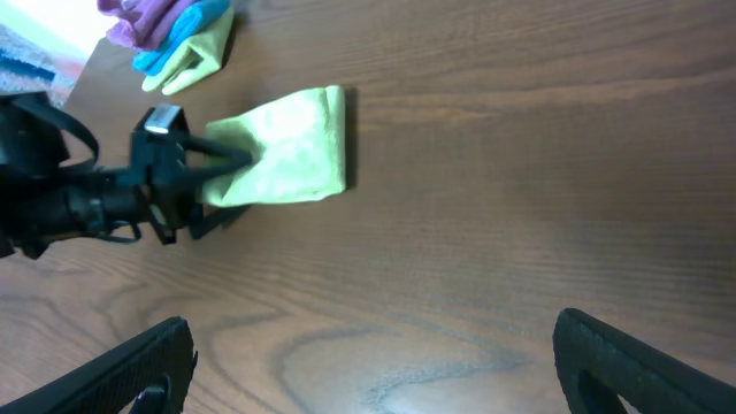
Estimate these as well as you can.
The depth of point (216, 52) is 53.4 centimeters.
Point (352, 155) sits 35.8 centimeters from the camera.
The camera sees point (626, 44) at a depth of 26.9 centimeters.
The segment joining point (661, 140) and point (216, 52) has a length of 53.2 centimeters.
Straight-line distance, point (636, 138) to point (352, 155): 22.2 centimeters.
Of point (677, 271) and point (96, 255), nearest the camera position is point (677, 271).
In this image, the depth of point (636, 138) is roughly 24.3 centimeters.
